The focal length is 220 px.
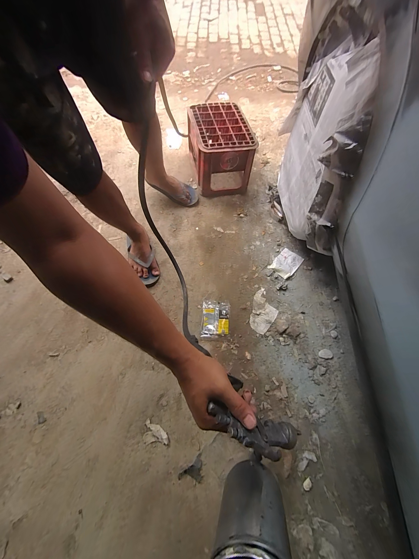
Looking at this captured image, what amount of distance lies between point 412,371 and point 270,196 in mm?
992

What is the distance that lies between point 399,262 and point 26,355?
1140mm

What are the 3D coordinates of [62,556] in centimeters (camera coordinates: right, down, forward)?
(-39.3, 74.2, 57.9)

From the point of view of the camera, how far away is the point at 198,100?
1.63 meters

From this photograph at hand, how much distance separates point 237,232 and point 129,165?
0.75 meters

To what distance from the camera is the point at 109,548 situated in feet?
1.91

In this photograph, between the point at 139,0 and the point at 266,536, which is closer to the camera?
the point at 266,536

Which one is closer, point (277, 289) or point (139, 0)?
point (139, 0)

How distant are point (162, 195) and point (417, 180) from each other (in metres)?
0.99

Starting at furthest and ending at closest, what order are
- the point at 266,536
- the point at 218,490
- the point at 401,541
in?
the point at 218,490
the point at 401,541
the point at 266,536

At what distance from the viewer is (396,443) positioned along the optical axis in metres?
0.40

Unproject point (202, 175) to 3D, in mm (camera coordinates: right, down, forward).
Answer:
(-36, -508, 1062)

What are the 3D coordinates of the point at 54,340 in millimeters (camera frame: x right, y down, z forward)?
(-586, 231, 817)

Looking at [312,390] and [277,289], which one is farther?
[277,289]

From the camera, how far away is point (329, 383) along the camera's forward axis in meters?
0.78

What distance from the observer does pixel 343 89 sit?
0.63 meters

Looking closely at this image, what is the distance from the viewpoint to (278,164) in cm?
130.1

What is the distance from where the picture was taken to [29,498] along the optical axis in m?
0.62

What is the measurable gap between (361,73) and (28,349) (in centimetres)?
133.7

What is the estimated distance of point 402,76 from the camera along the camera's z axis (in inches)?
16.23

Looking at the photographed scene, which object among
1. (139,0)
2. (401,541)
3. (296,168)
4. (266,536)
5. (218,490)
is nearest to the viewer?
(266,536)

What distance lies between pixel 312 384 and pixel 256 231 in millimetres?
701

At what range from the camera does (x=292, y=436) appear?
1.035ft
